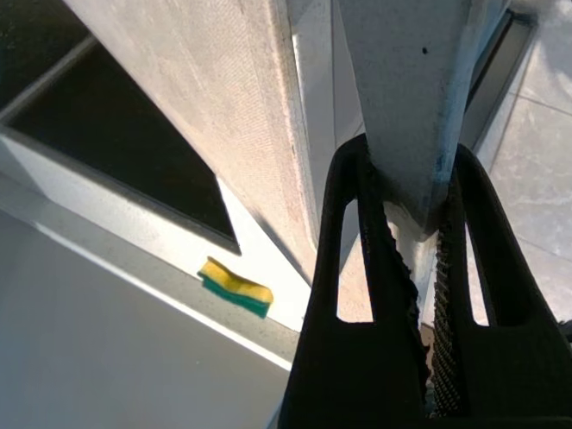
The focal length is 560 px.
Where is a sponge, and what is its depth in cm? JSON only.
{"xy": [229, 285], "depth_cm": 70.7}
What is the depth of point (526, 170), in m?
1.723
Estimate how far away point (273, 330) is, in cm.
75.6
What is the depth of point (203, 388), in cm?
75.4
